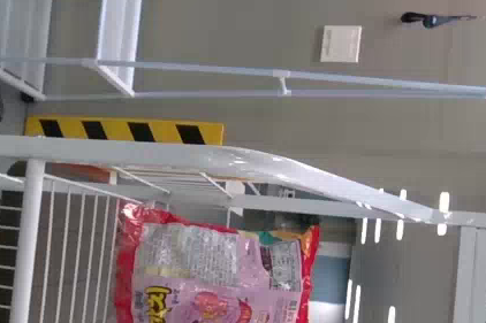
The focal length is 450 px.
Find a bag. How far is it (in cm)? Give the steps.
Pixel: (212, 294)
Opposite edges: (117, 288), (306, 305)
Span in pixels = √((306 − 117)² + (305 − 288)²) = 190 px
Physical span ≈ 20.0 cm
Distance = focal length × physical span ÷ span in pixels = 450 × 20.0 ÷ 190 = 47.4 cm
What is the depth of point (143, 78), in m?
1.64
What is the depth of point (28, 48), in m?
1.63
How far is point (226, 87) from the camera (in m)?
1.57
